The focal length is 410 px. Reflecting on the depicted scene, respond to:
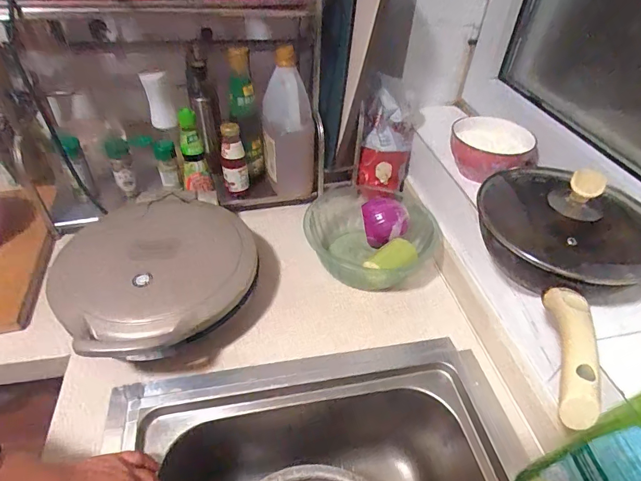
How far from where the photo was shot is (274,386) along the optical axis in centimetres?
52.3

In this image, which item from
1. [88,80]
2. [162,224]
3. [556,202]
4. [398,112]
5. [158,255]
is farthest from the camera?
[88,80]

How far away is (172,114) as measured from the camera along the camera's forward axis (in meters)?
0.707

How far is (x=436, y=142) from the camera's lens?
77.2 centimetres

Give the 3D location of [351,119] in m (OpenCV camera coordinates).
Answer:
(0.057, -0.221, 0.740)

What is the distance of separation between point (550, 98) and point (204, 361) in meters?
0.816

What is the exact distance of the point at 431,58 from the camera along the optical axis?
78.5 cm

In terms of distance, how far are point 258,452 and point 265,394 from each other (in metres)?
0.154

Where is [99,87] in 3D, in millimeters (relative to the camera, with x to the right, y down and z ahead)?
(-497, -345, 911)

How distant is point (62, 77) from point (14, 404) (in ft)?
2.104

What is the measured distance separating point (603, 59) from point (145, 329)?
92.4 centimetres

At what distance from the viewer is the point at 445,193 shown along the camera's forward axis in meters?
0.747

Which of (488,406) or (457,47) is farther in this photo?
(457,47)

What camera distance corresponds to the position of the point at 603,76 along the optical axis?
2.612 ft

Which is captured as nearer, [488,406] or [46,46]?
[488,406]

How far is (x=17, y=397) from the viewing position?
2.024 feet

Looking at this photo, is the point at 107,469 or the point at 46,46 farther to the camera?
the point at 46,46

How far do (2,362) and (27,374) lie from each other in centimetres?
3.6

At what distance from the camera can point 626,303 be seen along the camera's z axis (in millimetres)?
478

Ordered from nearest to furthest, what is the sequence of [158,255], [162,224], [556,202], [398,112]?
1. [556,202]
2. [158,255]
3. [162,224]
4. [398,112]

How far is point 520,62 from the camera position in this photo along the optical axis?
76.8 cm

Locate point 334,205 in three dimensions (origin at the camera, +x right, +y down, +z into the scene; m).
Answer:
(0.028, -0.067, 0.789)

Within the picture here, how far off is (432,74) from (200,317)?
0.640m
